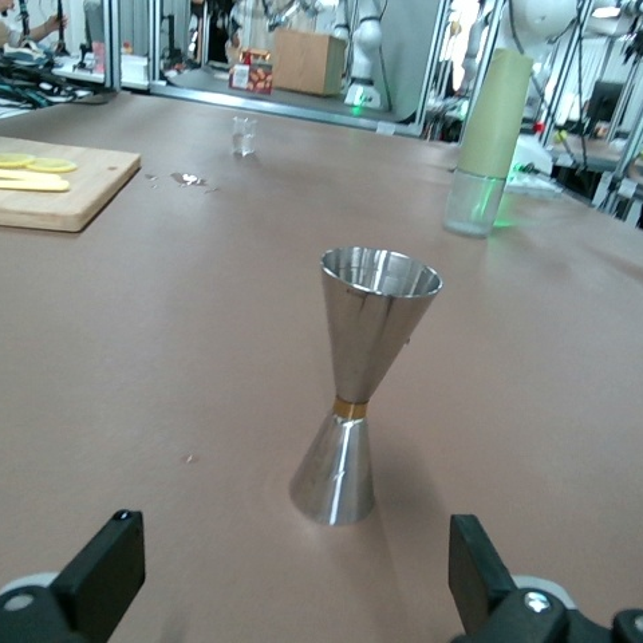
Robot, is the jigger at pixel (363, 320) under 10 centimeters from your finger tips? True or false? True
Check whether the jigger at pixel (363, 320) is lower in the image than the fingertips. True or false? False
